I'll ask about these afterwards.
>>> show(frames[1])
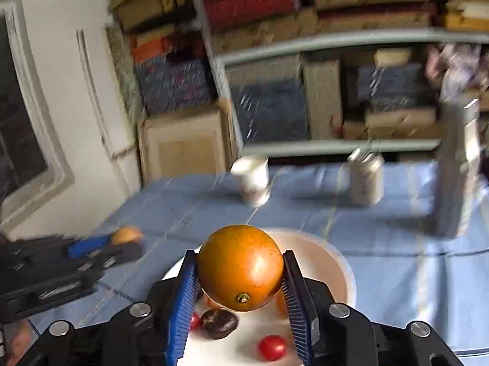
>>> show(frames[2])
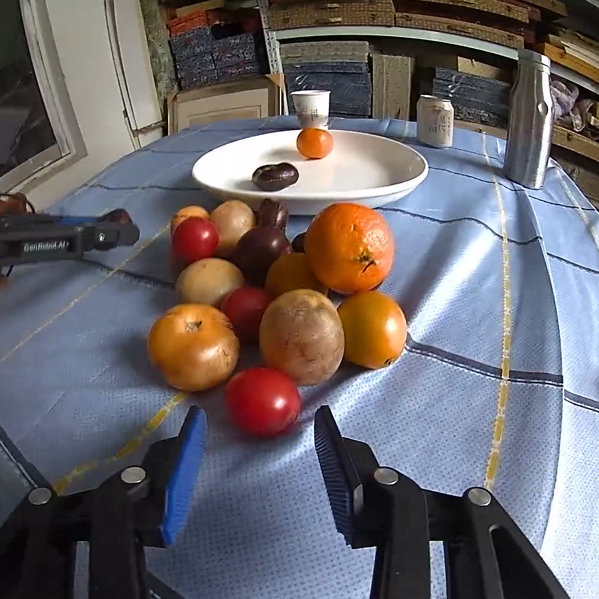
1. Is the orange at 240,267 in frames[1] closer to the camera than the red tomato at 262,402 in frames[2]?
Yes
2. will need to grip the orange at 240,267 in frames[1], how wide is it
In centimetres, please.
3.5
